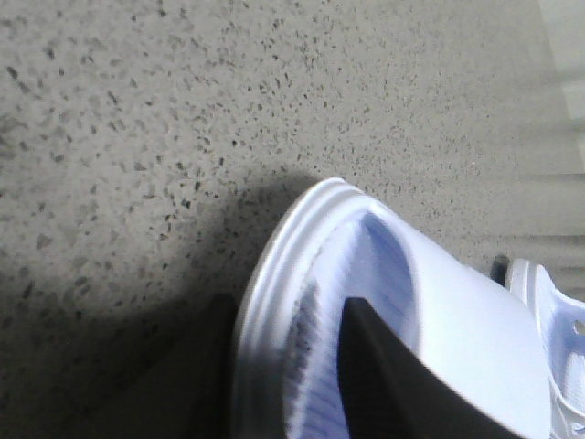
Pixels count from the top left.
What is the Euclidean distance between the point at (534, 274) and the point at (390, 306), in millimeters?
Roughly 228mm
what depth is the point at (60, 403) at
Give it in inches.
Roughly 3.9in
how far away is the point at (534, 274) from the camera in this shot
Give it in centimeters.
Roughly 31.8cm
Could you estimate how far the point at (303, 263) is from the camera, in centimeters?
Roughly 11.7cm
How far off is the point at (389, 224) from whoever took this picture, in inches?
Roughly 5.8in
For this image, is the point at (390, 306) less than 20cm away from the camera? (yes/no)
Yes
